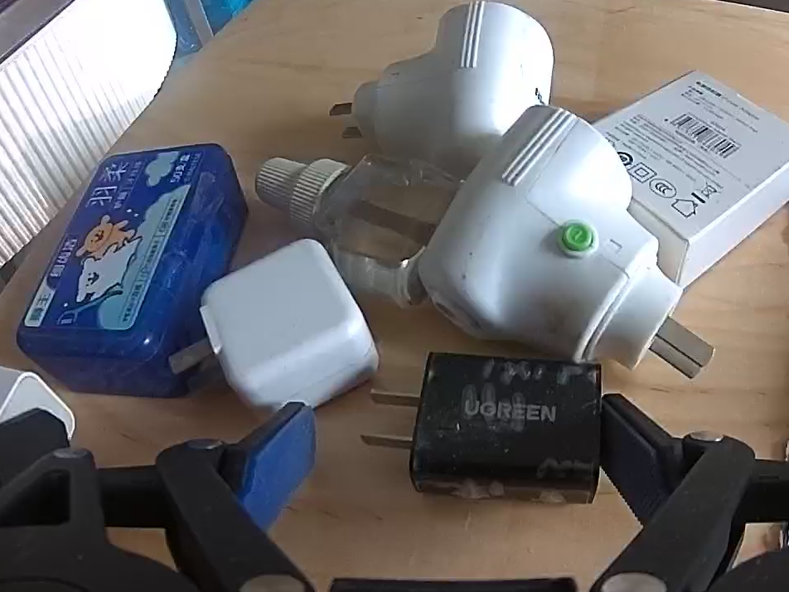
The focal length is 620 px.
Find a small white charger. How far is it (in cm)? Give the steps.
Pixel: (284, 321)
Opposite edges: (252, 262), (323, 404)
Size in pixels = sqrt((323 - 252)^2 + (404 - 262)^2) = 159 px
Actual size: about 4.4 cm
Depth = focal length * actual size / size in pixels = 620 * 4.4 / 159 = 17.2 cm
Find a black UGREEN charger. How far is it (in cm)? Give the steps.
Pixel: (504, 429)
Opposite edges: (478, 498), (487, 356)
Size in pixels = sqrt((487 - 478)^2 + (498 - 356)^2) = 142 px
Actual size: about 3.5 cm
Depth = focal length * actual size / size in pixels = 620 * 3.5 / 142 = 15.3 cm
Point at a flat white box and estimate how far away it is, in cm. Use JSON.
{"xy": [707, 163], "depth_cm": 18.1}
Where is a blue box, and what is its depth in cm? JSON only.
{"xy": [135, 271], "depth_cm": 17.0}
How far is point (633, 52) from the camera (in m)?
0.270
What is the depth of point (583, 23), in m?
0.291
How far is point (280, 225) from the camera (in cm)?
21.8
